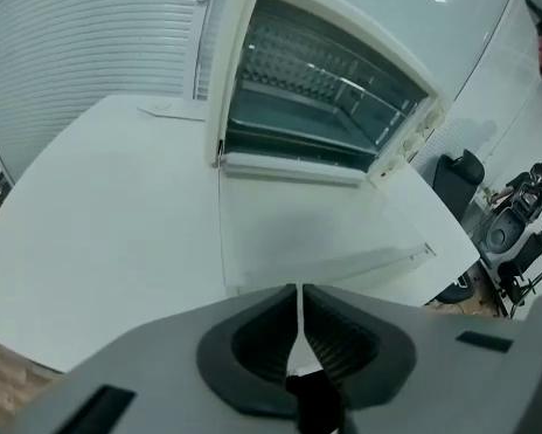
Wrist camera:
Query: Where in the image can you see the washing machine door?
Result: I don't see any washing machine door in this image.
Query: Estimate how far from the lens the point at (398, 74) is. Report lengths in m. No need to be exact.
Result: Approx. 0.18m.
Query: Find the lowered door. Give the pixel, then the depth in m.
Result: (319, 224), 0.26m
